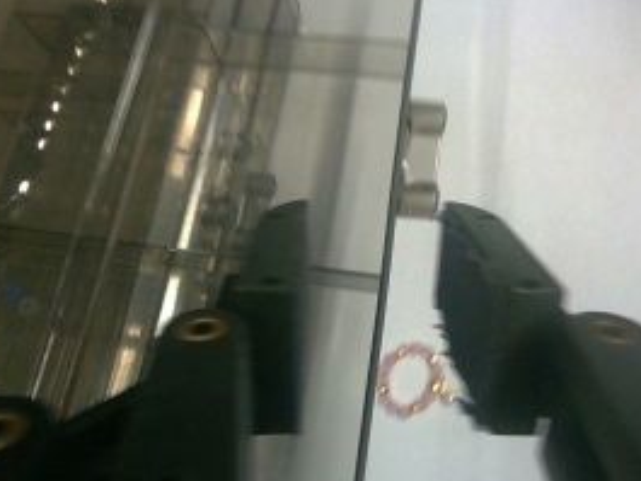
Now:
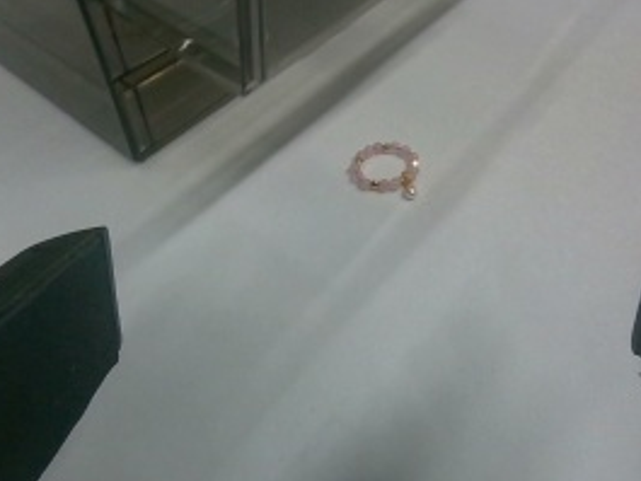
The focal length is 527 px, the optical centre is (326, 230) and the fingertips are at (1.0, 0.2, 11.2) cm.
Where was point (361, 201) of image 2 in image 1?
[411, 429]
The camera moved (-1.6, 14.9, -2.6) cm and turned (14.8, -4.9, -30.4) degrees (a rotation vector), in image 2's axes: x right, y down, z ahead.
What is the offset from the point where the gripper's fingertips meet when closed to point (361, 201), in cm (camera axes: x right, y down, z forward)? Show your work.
Match in image 1: (411, 429)
Lens distortion: small
With the camera's turn undone = (411, 429) rotated by (-14.8, 4.9, 30.4) degrees = (301, 635)
Parallax in y = 635 - 201 = 434 px
Pixels from centre = 635 - 230 = 405 px
Depth = (focal length * move down - pixels from centre * move ahead) / parallax = (527 * 14.9 - 405 * (-2.6)) / 434 = (7852.3 - (-1053)) / 434 = 8905.3 / 434 = 20.5 cm
Right of the camera = (x - centre x) * depth / focal length = (361 - 326) * 20.5 / 527 = 1.4 cm
Down from the camera = (y - centre y) * depth / focal length = (201 - 230) * 20.5 / 527 = -1.1 cm
From the fingertips = (right, down, depth) - fingertips = (1.4, -1.1, 20.5) - (1.0, 0.2, 11.2) = (0.4, -1.3, 9.3) cm
Between the fingers? no
